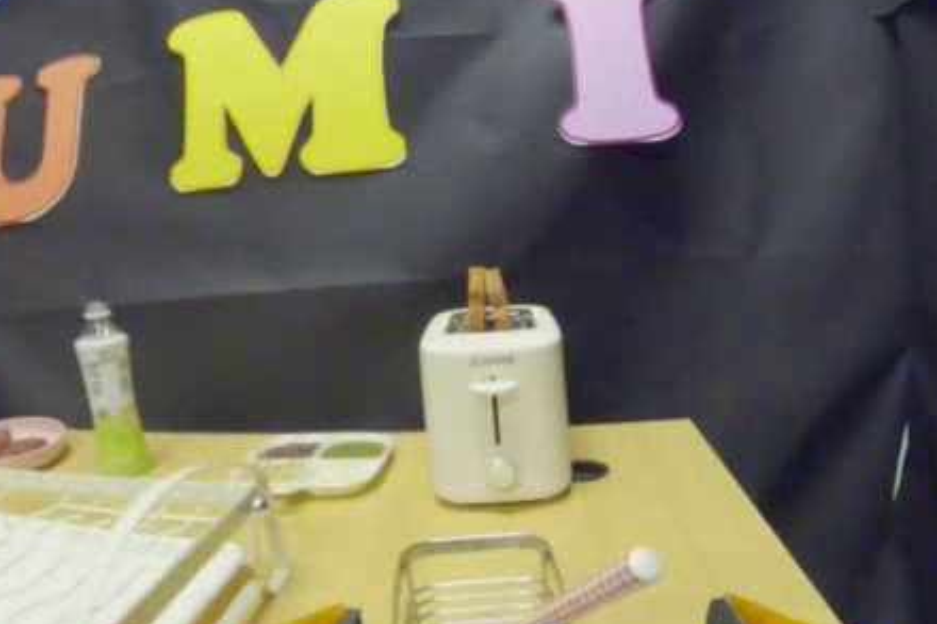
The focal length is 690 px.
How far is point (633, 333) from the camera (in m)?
0.856
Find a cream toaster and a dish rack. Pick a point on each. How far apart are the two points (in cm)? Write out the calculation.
Cream toaster: at (495, 369), depth: about 54.3 cm
Dish rack: at (52, 588), depth: about 35.1 cm
Difference across the image: about 34.4 cm
Depth difference = 54.3 - 35.1 = 19.2 cm
Straight-line distance = sqrt(difference across the image^2 + depth difference^2) = sqrt(34.4^2 + 19.2^2) = 39.4 cm
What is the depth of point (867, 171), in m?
0.803
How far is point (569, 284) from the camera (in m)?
0.841
